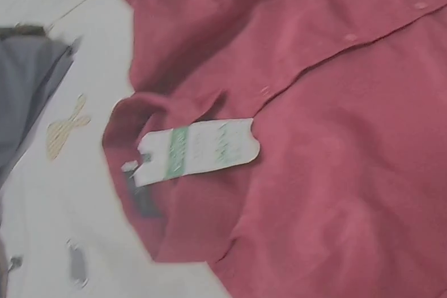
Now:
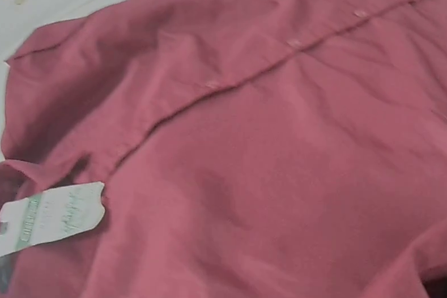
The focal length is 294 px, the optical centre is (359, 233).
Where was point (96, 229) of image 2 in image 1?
[253, 162]
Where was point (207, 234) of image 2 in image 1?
[365, 174]
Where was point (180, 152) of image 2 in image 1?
[328, 98]
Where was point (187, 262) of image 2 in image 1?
[349, 195]
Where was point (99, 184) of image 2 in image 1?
[247, 121]
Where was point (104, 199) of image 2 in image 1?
[254, 134]
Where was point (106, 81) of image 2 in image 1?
[234, 23]
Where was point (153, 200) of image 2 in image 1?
[309, 140]
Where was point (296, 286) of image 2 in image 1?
[438, 223]
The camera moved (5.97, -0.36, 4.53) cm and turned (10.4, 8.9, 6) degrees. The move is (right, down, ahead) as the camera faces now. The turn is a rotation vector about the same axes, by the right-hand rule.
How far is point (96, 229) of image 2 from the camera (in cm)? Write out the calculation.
Same point in image 1: (253, 162)
Lens distortion: too large to triangulate
Estimated depth ≈ 16.0 cm
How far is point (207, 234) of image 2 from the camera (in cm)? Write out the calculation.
Same point in image 1: (365, 174)
Lens distortion: too large to triangulate
Estimated depth ≈ 16.3 cm
